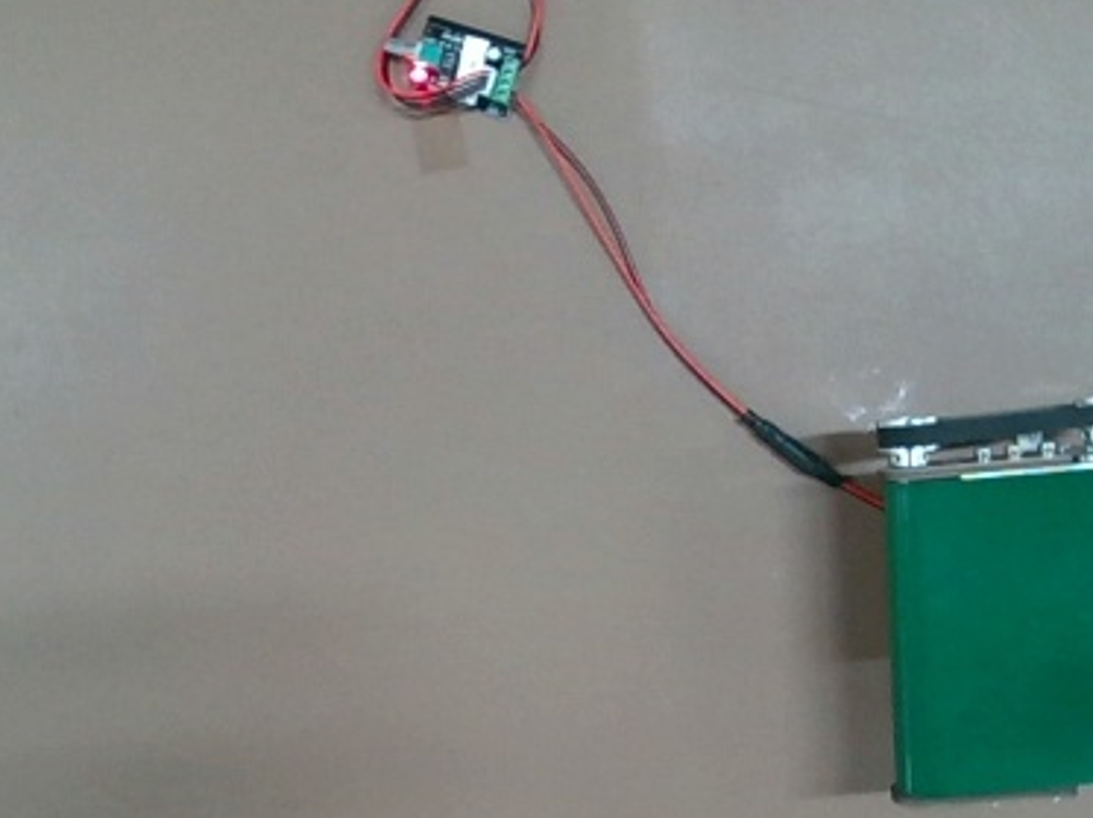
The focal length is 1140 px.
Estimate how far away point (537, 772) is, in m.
0.597
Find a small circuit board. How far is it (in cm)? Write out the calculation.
Pixel: (458, 54)
Endpoints: (414, 51), (518, 82)
Size in pixels = √((518 − 414)² + (82 − 51)²) = 109 px
Physical size ≈ 5.1 cm
Distance = focal length × physical size / size in pixels = 1140 × 5.1 / 109 = 53.3 cm
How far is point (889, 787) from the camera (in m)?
0.595
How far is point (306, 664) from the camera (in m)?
0.591
